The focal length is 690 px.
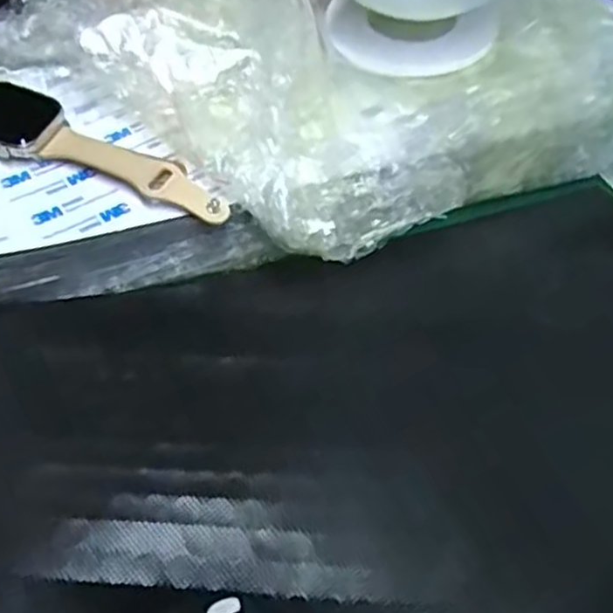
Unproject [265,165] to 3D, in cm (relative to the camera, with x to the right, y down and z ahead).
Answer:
(-1.7, -5.7, 27.7)

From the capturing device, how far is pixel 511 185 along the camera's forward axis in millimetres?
339

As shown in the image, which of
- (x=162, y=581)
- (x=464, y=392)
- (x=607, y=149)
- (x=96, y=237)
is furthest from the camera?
(x=607, y=149)

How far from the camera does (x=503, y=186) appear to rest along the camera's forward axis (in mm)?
337

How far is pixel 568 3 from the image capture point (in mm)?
354

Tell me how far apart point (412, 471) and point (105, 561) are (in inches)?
5.35

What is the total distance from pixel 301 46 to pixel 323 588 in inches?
8.72

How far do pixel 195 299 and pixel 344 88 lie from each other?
0.405 feet

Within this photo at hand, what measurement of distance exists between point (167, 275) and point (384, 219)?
0.319 feet

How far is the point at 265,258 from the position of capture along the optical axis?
1.040ft

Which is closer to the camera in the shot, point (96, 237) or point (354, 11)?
point (96, 237)

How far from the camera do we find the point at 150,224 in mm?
281

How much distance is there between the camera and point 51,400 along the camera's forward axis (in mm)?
292

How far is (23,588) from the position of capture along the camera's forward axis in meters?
0.211

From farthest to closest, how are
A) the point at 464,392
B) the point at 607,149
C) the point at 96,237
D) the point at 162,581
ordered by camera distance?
the point at 607,149, the point at 464,392, the point at 96,237, the point at 162,581

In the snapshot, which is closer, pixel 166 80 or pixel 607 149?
pixel 166 80

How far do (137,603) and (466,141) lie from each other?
8.87 inches

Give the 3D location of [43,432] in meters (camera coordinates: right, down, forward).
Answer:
(-0.114, 0.055, 0.288)

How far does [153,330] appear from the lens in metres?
0.298

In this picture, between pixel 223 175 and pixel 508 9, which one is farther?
pixel 508 9

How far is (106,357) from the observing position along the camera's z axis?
29.6 centimetres

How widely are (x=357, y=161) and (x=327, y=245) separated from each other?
0.049 metres

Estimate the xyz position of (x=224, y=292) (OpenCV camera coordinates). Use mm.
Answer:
(-37, -6, 308)
